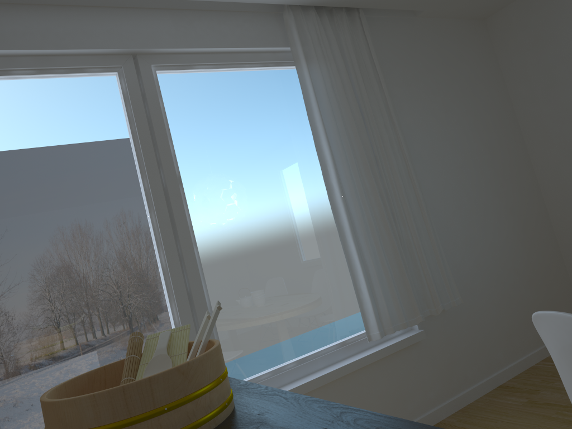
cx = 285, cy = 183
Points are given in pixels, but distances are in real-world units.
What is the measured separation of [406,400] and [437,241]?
1.01 meters

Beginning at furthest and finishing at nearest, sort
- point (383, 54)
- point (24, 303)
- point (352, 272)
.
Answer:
point (383, 54) → point (352, 272) → point (24, 303)

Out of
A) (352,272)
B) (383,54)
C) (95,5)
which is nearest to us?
(95,5)

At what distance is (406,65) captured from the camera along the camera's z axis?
364 centimetres

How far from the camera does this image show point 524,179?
4002mm

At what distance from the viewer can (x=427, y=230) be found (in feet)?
10.7

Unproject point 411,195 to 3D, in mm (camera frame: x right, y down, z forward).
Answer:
(826, 79, 3257)

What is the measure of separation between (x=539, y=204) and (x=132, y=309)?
327cm

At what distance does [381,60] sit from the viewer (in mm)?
3517

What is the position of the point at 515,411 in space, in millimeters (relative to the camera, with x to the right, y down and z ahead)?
(1334, 1327, 2875)

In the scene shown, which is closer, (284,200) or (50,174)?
(50,174)

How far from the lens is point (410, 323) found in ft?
9.58

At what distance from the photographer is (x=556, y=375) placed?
3.23 metres

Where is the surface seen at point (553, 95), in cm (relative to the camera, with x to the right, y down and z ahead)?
(210, -68, 387)

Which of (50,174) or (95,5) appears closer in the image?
(50,174)

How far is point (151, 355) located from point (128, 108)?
1703 mm

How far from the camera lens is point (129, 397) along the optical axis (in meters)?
0.89

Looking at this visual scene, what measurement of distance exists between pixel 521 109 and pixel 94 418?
161 inches

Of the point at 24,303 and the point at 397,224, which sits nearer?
the point at 24,303

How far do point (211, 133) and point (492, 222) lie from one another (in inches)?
87.4

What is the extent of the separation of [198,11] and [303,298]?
1772 millimetres

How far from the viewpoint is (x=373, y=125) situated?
3.24 m

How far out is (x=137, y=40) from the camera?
2639mm
